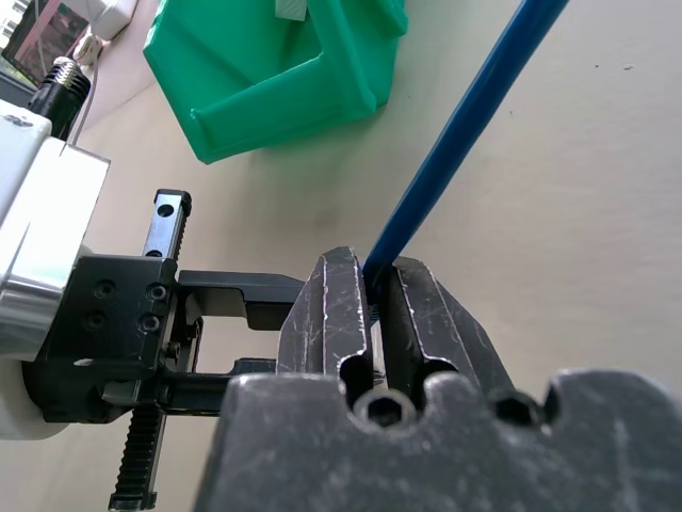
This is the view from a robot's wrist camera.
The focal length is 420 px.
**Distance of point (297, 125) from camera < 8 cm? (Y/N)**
N

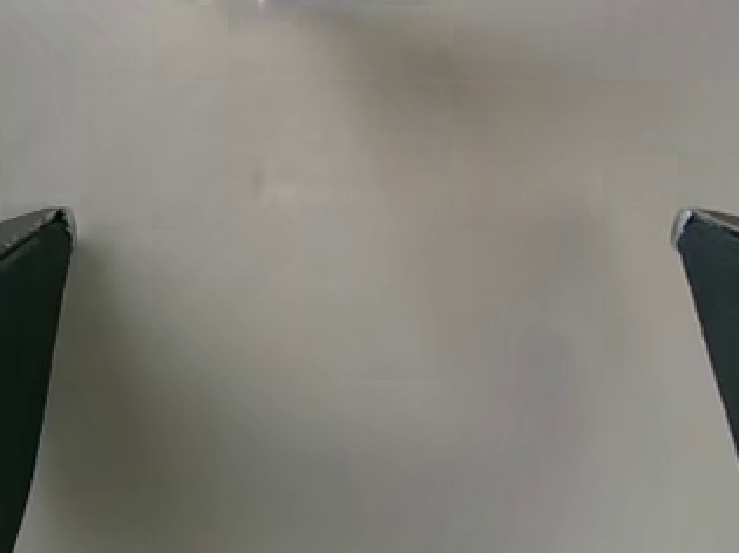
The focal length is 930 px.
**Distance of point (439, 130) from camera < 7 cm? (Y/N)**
N

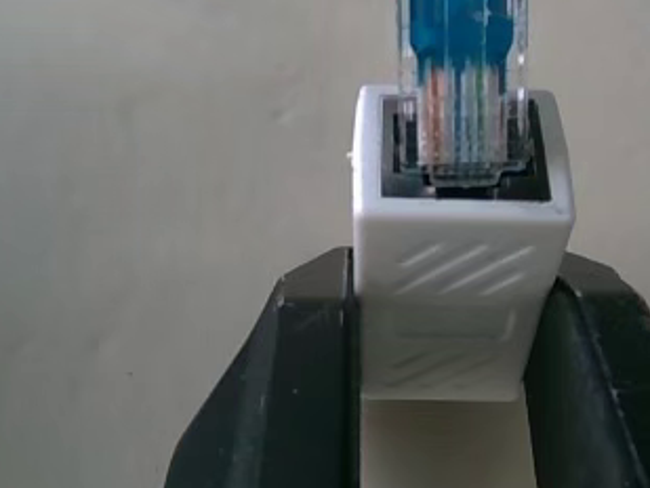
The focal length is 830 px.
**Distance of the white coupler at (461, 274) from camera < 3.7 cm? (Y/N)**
N

